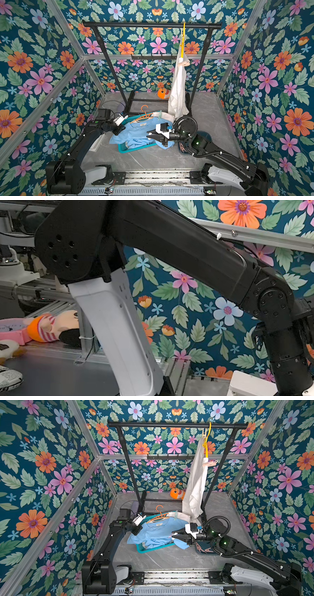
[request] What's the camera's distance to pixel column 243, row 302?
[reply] The camera is 29.7 cm from pixel column 243, row 302.
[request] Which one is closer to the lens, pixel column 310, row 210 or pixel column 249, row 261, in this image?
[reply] Pixel column 249, row 261 is the nearer one.
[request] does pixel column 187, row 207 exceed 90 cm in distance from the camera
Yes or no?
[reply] no
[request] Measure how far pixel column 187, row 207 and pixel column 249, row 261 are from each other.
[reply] About 36.8 cm, straight-line.
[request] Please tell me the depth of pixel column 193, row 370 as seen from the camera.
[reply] 75.5 cm or so.
